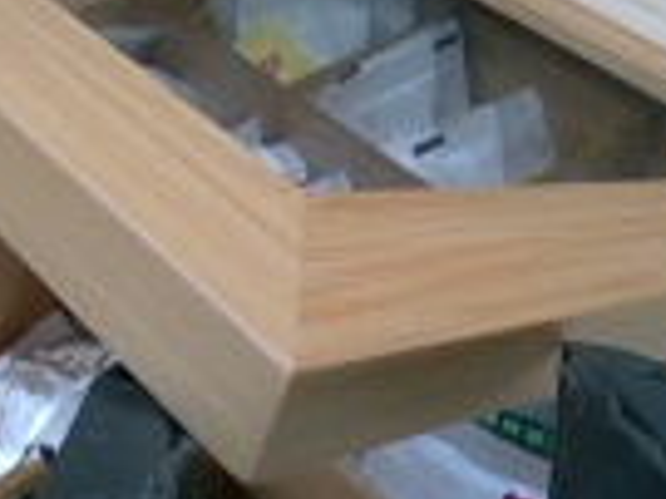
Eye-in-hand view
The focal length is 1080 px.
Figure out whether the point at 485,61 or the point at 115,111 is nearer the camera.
the point at 115,111
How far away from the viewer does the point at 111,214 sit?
approximately 87 mm
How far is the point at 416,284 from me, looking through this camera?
approximately 96 mm
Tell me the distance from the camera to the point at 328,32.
approximately 317 mm
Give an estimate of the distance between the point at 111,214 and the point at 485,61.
approximately 242 mm
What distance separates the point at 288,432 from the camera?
approximately 83 mm
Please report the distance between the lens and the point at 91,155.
approximately 94 mm
